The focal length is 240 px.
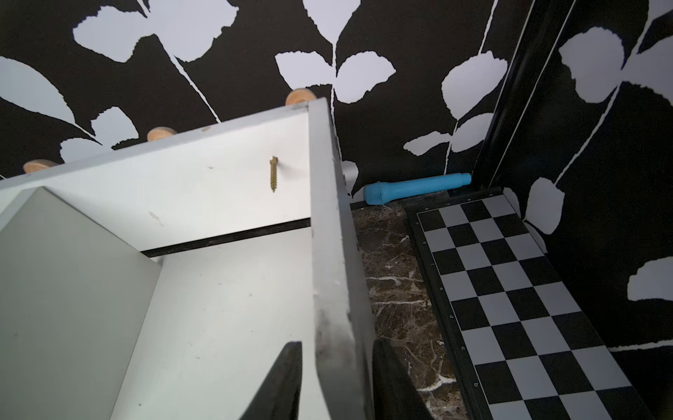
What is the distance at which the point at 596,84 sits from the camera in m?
0.277

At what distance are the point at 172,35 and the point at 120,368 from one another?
33.7 cm

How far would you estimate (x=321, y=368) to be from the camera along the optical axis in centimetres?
6.3

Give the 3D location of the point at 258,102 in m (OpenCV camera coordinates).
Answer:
(-0.117, -0.166, 0.367)

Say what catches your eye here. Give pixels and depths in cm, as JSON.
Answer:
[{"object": "black-and-grey checkered board", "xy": [510, 291], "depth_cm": 34.7}, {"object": "blue cylinder", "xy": [414, 189], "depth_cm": 51.4}]

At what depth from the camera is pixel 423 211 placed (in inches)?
17.69

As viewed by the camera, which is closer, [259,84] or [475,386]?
[475,386]

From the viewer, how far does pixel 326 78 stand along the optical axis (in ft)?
1.153

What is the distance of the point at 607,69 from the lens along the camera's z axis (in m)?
0.262

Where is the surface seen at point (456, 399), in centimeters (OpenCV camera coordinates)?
(17.0, 23.7, 32.6)

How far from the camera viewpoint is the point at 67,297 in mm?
157

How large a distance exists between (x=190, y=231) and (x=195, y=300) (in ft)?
0.195

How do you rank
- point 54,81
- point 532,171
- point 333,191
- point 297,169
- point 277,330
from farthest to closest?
1. point 532,171
2. point 54,81
3. point 277,330
4. point 297,169
5. point 333,191

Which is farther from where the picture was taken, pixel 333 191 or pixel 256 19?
pixel 256 19

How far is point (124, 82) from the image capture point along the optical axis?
1.064 feet

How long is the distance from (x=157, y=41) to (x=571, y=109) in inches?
21.24

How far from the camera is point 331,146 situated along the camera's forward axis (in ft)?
0.370

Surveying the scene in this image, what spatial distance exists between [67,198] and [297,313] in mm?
178
